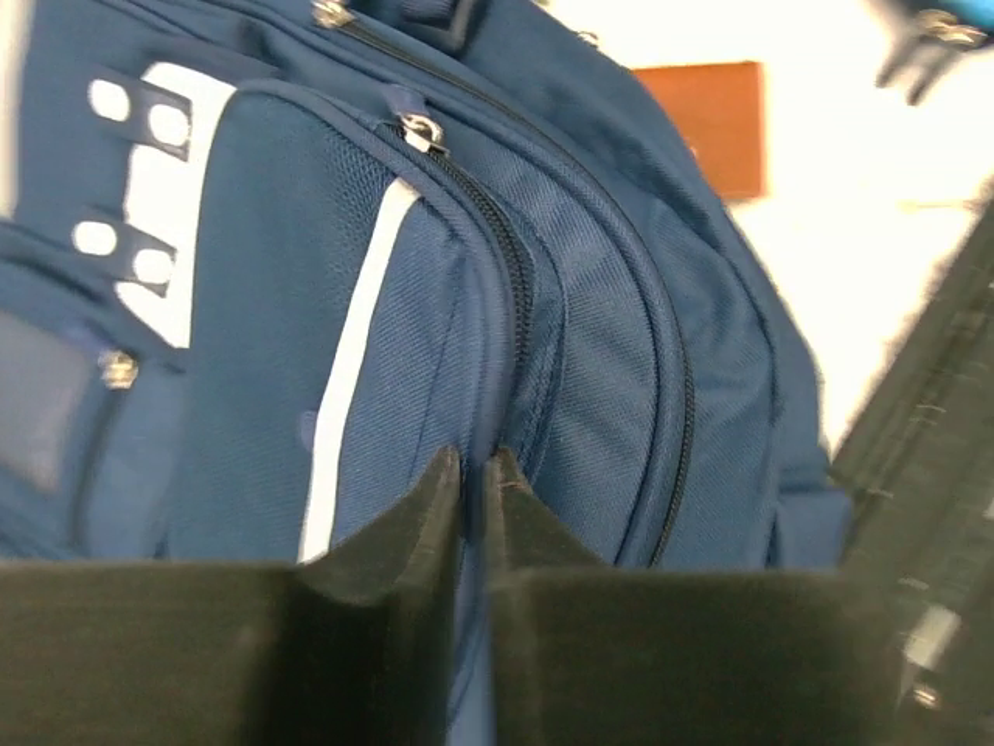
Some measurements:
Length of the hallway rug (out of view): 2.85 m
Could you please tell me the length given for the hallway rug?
The hallway rug's length is given as 2.85 m.
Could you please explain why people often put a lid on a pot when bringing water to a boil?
A lid keeps heat and steam in, so the water boils sooner and less energy is used.
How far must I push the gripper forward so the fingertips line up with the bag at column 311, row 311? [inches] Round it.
2
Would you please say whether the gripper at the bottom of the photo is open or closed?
The gripper looks closed, or very nearly so, with its fingertips almost touching.
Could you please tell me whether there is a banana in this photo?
No, there isn't.
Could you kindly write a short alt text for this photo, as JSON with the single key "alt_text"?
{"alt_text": "A blue backpack with zippers and white trim, seen from above past dark gripper fingers"}
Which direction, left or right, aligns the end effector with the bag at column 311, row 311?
left
